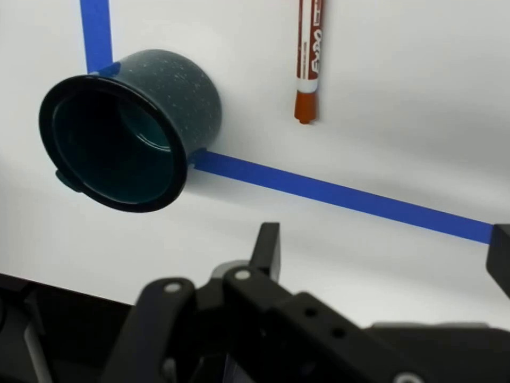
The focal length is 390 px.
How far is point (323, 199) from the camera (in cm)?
38.4
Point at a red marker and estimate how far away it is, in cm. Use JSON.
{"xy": [309, 16], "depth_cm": 27.0}
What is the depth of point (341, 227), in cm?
40.1
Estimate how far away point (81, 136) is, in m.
0.293
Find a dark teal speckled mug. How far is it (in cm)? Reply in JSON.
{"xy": [130, 116], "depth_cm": 34.1}
